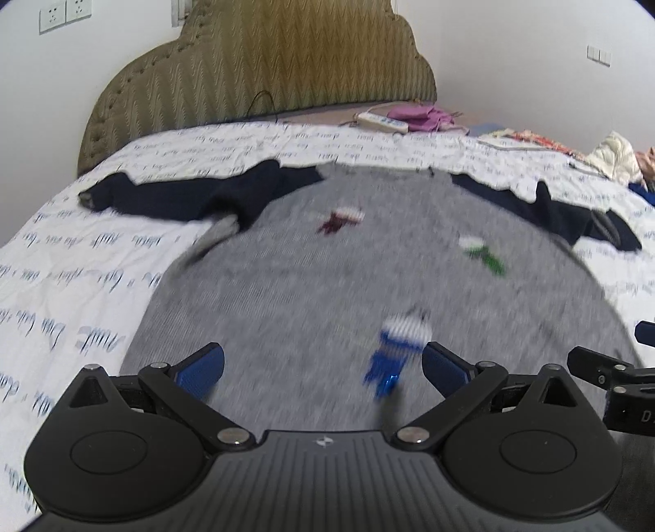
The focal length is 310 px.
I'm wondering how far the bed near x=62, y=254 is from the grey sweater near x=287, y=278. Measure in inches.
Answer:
Best guess: 10.7in.
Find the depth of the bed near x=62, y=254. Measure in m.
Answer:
0.252m, roughly.
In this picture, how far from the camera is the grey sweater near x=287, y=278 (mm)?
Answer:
226mm or so.
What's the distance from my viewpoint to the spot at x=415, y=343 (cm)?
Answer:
About 18.3cm.
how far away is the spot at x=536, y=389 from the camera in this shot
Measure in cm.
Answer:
Its depth is about 6.9cm.
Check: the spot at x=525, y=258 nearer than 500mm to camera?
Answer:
yes
